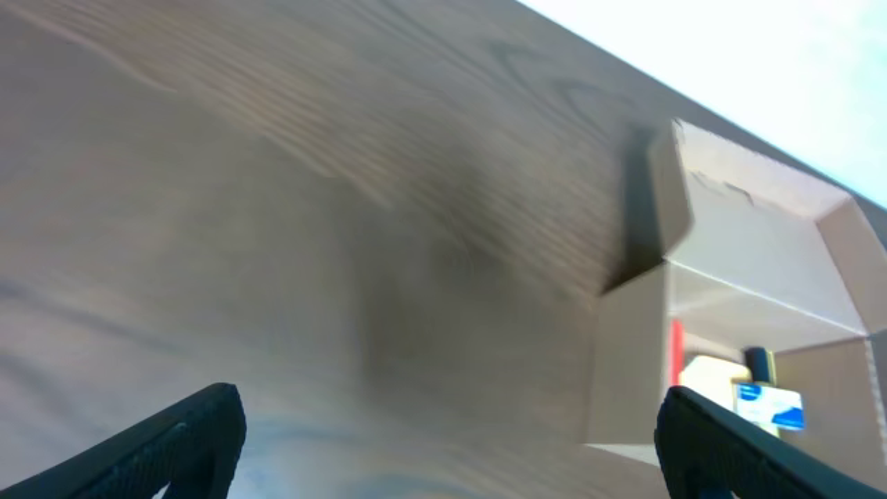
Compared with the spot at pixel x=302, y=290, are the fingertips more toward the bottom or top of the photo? bottom
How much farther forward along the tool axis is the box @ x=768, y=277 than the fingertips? 24.8 centimetres
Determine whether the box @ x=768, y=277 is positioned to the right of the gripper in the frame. yes
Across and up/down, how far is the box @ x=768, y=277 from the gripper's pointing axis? right by 26.3 centimetres, then down by 10.9 centimetres
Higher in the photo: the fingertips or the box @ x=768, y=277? the box @ x=768, y=277
